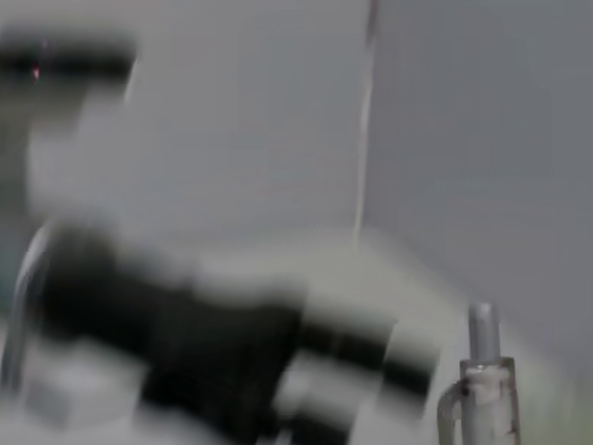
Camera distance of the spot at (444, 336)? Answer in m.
0.722 m
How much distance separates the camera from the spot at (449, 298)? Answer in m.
0.780 m
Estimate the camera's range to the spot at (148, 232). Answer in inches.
34.2 in
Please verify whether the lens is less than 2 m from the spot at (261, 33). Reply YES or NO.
YES
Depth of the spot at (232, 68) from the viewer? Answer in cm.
84.2 cm
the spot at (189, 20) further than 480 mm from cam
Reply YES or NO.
YES
